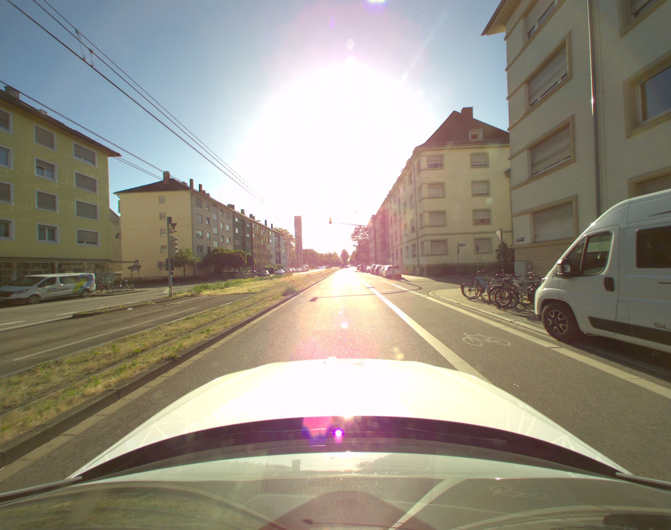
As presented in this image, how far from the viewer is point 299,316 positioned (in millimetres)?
7747

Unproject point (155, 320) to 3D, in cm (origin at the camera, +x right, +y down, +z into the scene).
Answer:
(-582, 177, 793)

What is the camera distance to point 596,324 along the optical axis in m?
4.12

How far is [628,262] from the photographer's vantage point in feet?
11.9

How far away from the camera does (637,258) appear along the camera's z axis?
11.6ft

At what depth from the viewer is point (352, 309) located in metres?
8.53

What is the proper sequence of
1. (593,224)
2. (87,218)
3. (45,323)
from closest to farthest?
(593,224) → (45,323) → (87,218)

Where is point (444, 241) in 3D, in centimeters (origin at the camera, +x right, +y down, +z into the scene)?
(1147, -237, 2752)

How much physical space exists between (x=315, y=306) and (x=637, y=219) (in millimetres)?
8146

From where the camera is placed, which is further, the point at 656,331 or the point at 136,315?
the point at 136,315

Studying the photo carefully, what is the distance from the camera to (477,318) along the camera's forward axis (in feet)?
22.4

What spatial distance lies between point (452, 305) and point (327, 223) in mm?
19322

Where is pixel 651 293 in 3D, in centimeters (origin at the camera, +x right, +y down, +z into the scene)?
(416, 40, 336)

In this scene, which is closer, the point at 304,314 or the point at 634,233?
the point at 634,233

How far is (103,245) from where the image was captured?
89.0 feet

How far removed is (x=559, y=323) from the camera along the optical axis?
15.9ft

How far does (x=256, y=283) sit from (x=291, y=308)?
17.1 metres

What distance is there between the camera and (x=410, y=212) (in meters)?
32.9

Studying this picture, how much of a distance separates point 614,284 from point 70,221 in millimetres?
36403

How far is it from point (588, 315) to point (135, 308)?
14.8 meters

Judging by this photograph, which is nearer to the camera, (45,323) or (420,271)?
(45,323)

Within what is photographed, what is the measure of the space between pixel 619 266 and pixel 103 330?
37.0ft

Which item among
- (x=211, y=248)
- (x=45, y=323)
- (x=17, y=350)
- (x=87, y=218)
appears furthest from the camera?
(x=211, y=248)
